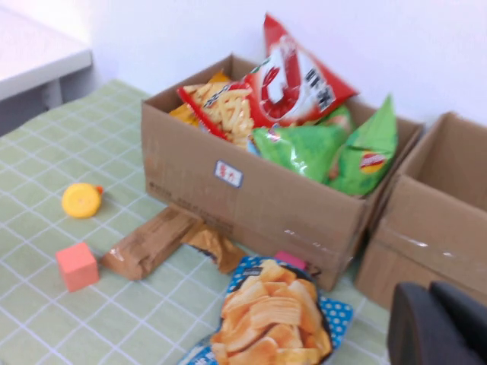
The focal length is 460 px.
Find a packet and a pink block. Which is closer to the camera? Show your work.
Packet: at (362, 160), depth ≈ 47.2 cm
Pink block: at (77, 262), depth ≈ 52.5 cm
Comparison: 47.2 < 52.5
Answer: packet
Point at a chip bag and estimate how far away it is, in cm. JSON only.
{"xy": [305, 148], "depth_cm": 53.8}
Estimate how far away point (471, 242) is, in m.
0.44
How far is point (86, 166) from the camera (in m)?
0.70
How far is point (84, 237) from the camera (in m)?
0.60
